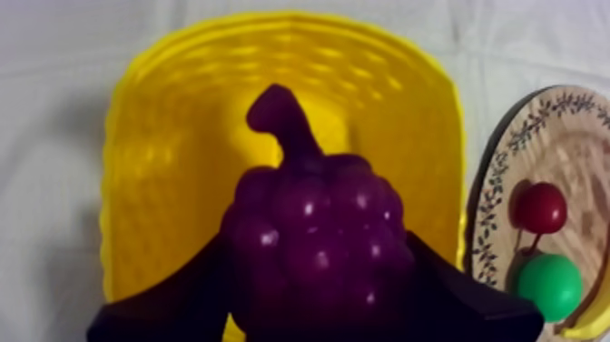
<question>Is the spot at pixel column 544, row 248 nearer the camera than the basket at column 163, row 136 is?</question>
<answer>Nope</answer>
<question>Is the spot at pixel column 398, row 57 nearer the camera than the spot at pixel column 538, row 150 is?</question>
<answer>Yep</answer>
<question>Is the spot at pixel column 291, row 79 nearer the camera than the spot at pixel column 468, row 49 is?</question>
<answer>Yep</answer>
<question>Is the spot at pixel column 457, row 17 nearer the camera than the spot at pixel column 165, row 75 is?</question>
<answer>Nope</answer>
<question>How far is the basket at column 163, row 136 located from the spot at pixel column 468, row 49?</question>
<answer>280 millimeters</answer>
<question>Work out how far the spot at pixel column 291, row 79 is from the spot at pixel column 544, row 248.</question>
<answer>299 millimeters</answer>
